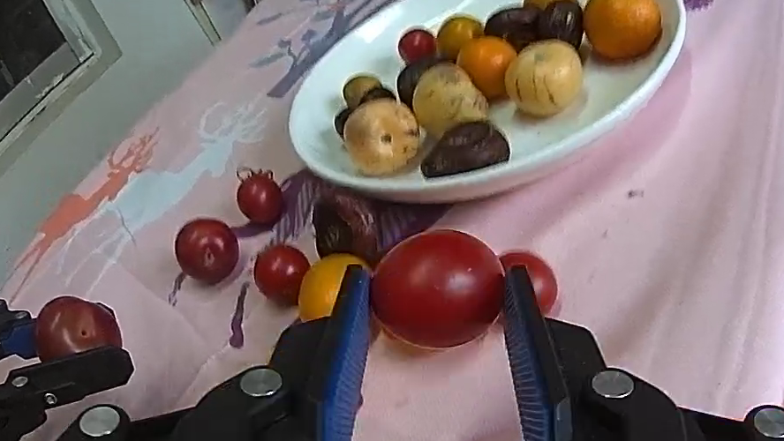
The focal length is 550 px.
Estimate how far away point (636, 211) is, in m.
0.23
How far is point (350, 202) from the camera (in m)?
0.26
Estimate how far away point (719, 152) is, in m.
0.23
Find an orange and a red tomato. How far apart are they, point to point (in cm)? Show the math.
Orange: pixel (619, 18), depth ≈ 29.1 cm
Red tomato: pixel (437, 289), depth ≈ 11.9 cm
Difference in the image plane ≈ 14.6 cm
Depth difference = 29.1 − 11.9 = 17.2 cm
Straight-line distance = √(difference in the image plane² + depth difference²) = √(14.6² + 17.2²) = 22.6 cm
